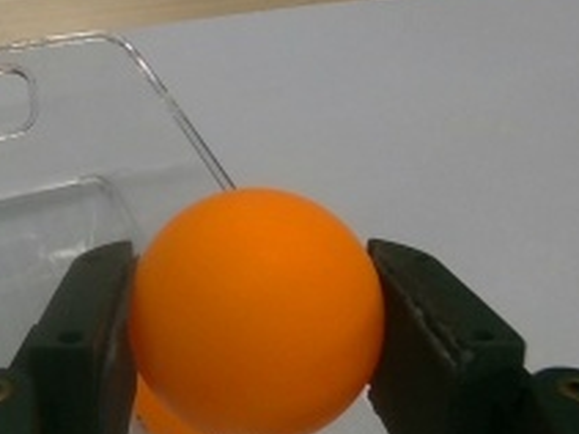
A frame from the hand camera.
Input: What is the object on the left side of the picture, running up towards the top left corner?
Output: A clear plastic tray or container
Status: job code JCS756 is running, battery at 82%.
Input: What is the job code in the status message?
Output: JCS756
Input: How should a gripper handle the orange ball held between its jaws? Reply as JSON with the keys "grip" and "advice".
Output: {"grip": "gentle and centred", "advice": "Hold it evenly on both sides so it doesn't slip, and lower it slowly before letting go so it doesn't roll away."}
Input: I'm trying to figure out if the spot at 369,4 or the spot at 492,418 is closer to the camera. Which?
Output: The spot at 492,418
Input: I'd like the distance from the camera to the spot at 382,166. I need it in millimeters.
Output: Approx. 342 mm
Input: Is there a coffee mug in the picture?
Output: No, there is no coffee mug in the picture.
Input: the depth at the spot at 530,363? I need it in millimeters.
Output: Approx. 277 mm
Input: Is the orange ball at 256,317 more than 100 mm from where the picture was taken? True or false?
Output: False
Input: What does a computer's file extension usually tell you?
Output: It usually tells you what type of file it is and which programs can open it.
